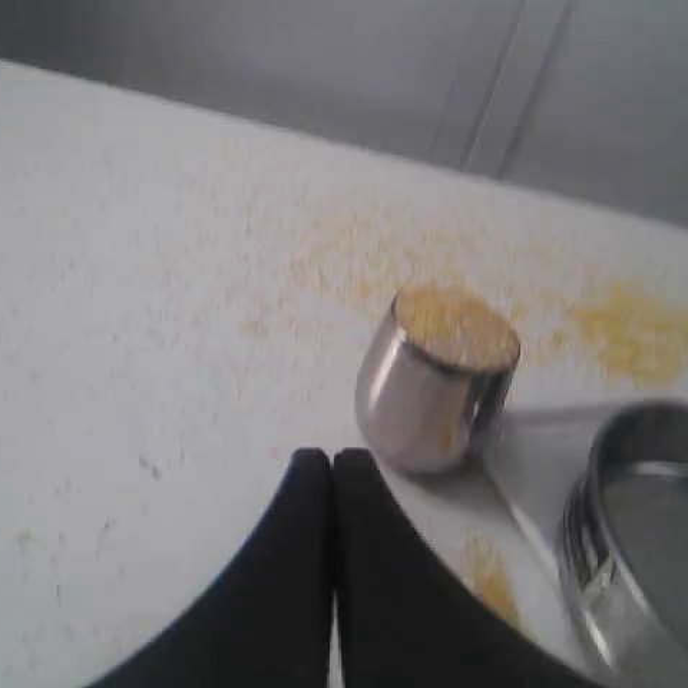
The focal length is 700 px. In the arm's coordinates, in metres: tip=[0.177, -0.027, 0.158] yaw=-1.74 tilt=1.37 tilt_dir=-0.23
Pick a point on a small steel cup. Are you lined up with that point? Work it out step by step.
Small steel cup: pixel (426, 412)
Spot straight below the gripper: below the image
Offset right in the image ≈ 0.082 m
Offset up in the image ≈ 0.170 m
Image right, in the arm's axes = (cos(yaw), sin(yaw)) = (cos(-1.74), sin(-1.74)) = (-0.168, -0.986)
Image up, in the arm's axes = (-sin(yaw), cos(yaw)) = (0.986, -0.168)
Move = offset right · image right + offset up · image up = 0.082 · (-0.168, -0.986) + 0.170 · (0.986, -0.168) = (0.154, -0.109) m
Target = tip + move = (0.177, -0.027) + (0.154, -0.109) = (0.331, -0.136) m
Length of the move = √(0.154² + (-0.109)²) = 0.189 m
Lined up (within 0.02 m)? 0.189 ≥ 0.02, so no
